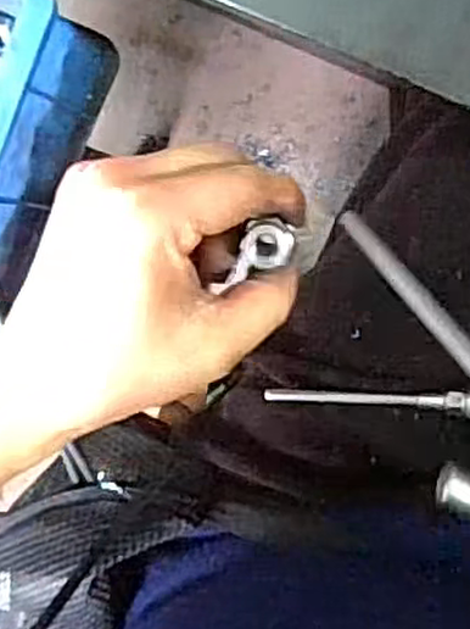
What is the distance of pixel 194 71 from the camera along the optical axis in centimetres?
90.5

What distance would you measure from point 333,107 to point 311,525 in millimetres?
600

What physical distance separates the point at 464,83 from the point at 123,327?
16.0 centimetres

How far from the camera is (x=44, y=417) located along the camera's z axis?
269 millimetres

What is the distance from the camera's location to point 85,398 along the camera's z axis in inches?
10.45

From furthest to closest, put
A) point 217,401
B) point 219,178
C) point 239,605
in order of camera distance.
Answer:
1. point 217,401
2. point 239,605
3. point 219,178

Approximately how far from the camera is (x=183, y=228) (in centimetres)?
25.2

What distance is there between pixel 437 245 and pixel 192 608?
0.207m

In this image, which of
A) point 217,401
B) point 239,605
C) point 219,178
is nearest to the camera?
point 219,178

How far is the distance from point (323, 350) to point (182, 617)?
136 millimetres

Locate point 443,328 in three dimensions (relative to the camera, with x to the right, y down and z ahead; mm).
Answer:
(64, 4, 249)

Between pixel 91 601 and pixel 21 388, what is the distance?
19.8cm

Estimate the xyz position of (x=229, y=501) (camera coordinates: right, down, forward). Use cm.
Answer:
(-0.2, 9.2, 42.0)

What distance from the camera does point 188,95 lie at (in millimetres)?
909

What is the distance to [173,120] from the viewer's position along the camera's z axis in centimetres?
91.7

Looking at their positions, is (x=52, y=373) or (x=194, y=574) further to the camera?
(x=194, y=574)

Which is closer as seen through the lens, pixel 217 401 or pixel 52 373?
pixel 52 373

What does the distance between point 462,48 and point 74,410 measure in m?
0.194

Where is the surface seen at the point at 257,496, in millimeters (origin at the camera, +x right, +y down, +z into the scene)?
(12, 89, 417)

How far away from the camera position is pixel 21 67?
0.419m

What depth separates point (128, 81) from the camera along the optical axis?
0.896 metres

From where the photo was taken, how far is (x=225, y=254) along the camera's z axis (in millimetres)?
296

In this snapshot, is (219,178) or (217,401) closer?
(219,178)
